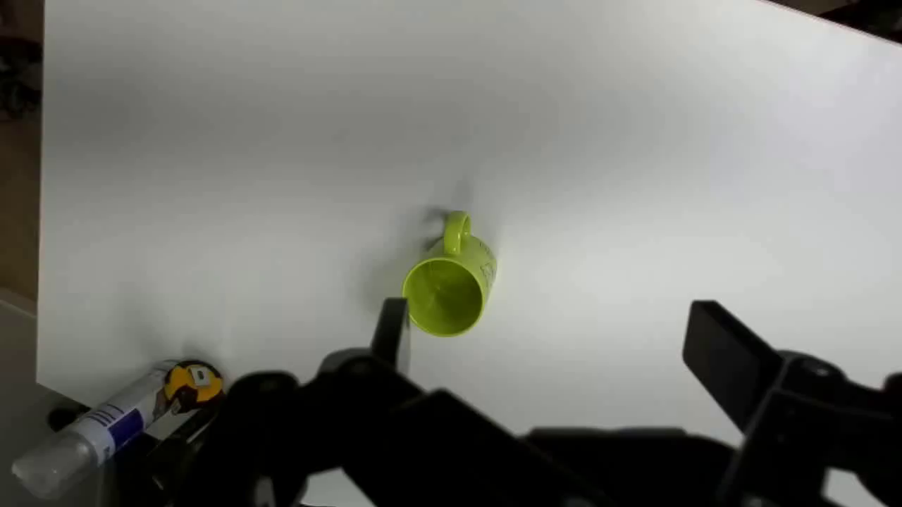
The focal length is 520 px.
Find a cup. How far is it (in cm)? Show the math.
Location: (444, 296)
Endpoints: (428, 333), (471, 227)
Size in the image = sqrt((471 - 428)^2 + (333 - 227)^2) = 114 px
Real size ≈ 12.7 cm
Distance from the camera = focal length * real size / size in the image = 520 * 12.7 / 114 = 57.9 cm
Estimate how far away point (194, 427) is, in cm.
68.3
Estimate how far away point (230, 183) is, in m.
0.636
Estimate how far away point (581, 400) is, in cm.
63.0
